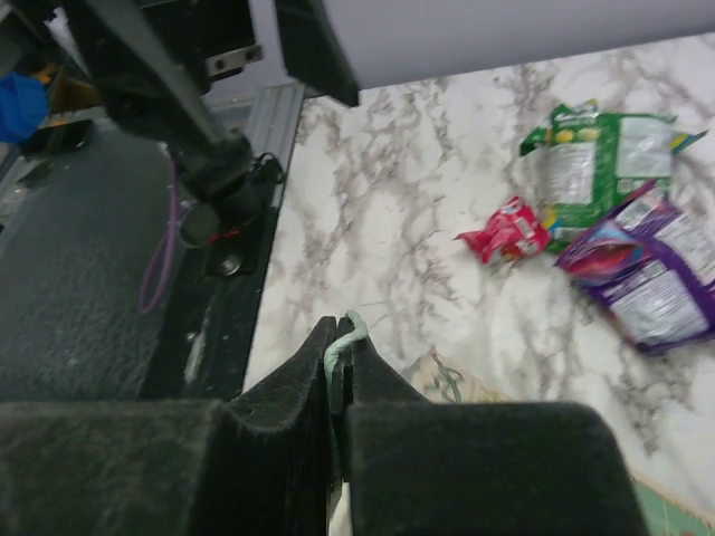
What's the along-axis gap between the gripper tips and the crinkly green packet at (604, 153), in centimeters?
27.8 centimeters.

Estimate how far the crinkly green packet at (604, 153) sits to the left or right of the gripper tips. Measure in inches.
Right: 10.0 inches.

